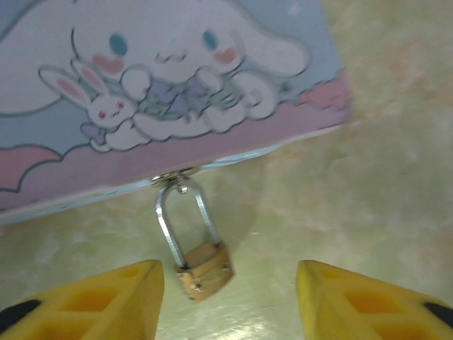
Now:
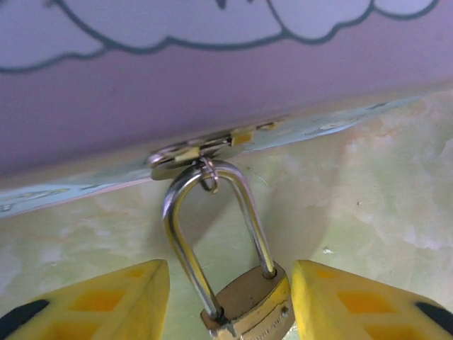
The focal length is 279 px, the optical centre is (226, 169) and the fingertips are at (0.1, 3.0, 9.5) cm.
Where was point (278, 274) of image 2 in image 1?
[221, 243]
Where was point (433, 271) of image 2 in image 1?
[323, 246]
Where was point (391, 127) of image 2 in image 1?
[296, 152]
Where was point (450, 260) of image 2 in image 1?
[335, 238]
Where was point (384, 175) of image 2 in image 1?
[292, 183]
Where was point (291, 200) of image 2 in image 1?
[231, 201]
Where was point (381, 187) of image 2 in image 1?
[290, 191]
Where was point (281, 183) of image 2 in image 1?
[223, 189]
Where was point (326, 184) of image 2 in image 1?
[253, 190]
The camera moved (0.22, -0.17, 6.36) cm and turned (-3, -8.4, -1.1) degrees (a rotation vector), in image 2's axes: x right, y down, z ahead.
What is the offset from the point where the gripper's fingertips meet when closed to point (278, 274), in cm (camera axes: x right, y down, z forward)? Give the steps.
In image 1: (221, 243)
Lens distortion: small
With the camera's turn undone = (221, 243) rotated by (3, 8.4, 1.1) degrees = (261, 228)
Parallax in y = 228 - 274 = -46 px
Pixels from centre = 228 - 169 = 59 px
Depth = (focal length · move down - pixels from centre · move ahead) / parallax = (279 · (-0.17) - 59 · 6.36) / (-46) = (-47.43 - 375.24) / (-46) = -422.67 / (-46) = 9.2 cm
Right of the camera = (x - centre x) · depth / focal length = (278 - 226) · 9.2 / 279 = 1.7 cm
Down from the camera = (y - centre y) · depth / focal length = (274 - 169) · 9.2 / 279 = 3.5 cm
Offset = (right, down, depth) - fingertips = (1.7, 3.5, 9.2) - (0.1, 3.0, 9.5) = (1.6, 0.5, -0.3) cm
Would the fingertips close on that exact spot? yes
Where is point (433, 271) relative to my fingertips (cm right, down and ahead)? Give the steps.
In image 1: (323, 246)
Lens distortion: small
With the camera's turn undone = (323, 246) rotated by (3, 8.4, 1.1) degrees = (368, 237)
Parallax in x = 368 - 433 = -65 px
Pixels from centre = 368 - 226 = 142 px
Depth = (focal length · move right - pixels from centre · move ahead) / parallax = (279 · 0.22 - 142 · 6.36) / (-65) = (61.38 - 903.12) / (-65) = -841.74 / (-65) = 12.9 cm
Right of the camera ≈ 9.7 cm
Down from the camera ≈ 4.8 cm
Offset = (right, down, depth) - fingertips = (9.7, 4.8, 12.9) - (0.1, 3.0, 9.5) = (9.6, 1.8, 3.4) cm
Would the fingertips close on that exact spot? no
